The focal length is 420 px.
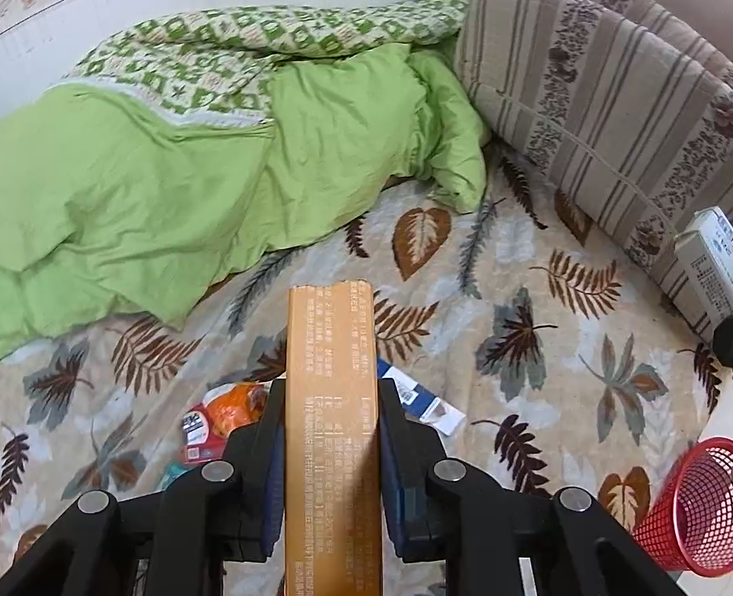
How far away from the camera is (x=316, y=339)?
0.107 metres

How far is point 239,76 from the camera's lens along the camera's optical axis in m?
0.604

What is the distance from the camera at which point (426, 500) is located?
0.076 metres

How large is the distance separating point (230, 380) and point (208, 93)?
44.2cm

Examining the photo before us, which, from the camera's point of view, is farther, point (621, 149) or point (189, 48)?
point (189, 48)

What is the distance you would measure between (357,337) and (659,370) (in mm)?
611

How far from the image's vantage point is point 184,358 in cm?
55.4

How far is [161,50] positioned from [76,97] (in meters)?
0.182

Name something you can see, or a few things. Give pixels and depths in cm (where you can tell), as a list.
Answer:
- bed [538,307]: 59.9 cm
- teal packet [173,473]
- blue-and-white box [414,398]: 48.2 cm
- orange box [332,462]: 9.4 cm
- white box [727,278]
- orange wrapper [235,405]: 43.4 cm

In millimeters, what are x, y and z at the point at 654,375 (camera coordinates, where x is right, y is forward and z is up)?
(434, 503, -118)

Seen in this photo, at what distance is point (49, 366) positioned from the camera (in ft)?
1.699

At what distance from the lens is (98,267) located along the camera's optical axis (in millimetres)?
504

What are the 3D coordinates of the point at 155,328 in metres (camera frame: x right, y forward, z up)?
(-0.326, 0.582, -0.049)

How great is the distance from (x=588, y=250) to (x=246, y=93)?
2.134 ft

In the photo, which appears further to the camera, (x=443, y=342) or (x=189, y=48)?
(x=189, y=48)

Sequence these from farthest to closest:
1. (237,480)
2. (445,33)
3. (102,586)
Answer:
(445,33) → (237,480) → (102,586)

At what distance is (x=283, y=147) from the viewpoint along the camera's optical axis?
639 millimetres

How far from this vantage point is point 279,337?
0.577 m
